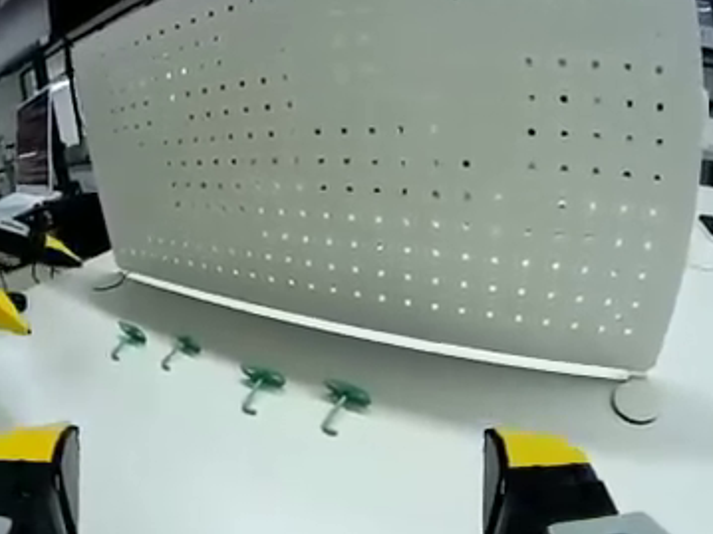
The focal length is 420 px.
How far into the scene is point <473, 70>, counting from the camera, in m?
Maybe 0.279 metres.

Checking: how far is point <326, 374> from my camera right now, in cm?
37.7 centimetres.

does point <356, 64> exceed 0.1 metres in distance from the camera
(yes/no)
Yes.

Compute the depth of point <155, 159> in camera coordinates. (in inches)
That's 17.9 inches.

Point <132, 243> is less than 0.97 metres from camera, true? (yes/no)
Yes.

